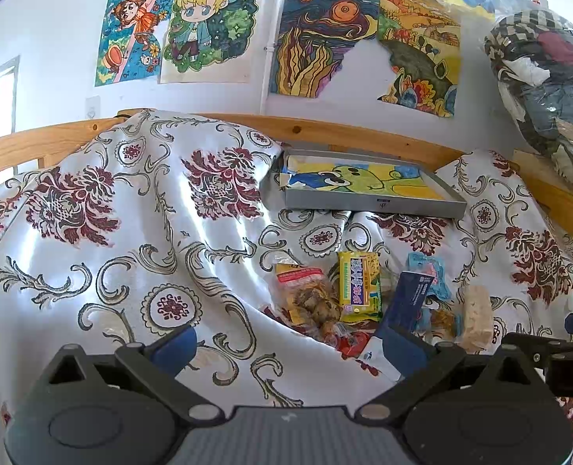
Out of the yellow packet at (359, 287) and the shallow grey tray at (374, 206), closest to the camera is the yellow packet.
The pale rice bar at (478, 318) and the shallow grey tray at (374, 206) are 269 mm apart.
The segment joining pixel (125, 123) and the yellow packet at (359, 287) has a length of 560 mm.
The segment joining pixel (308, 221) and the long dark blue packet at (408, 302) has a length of 236 mm.
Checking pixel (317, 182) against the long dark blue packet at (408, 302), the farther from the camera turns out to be pixel (317, 182).
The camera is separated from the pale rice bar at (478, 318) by 266 mm.
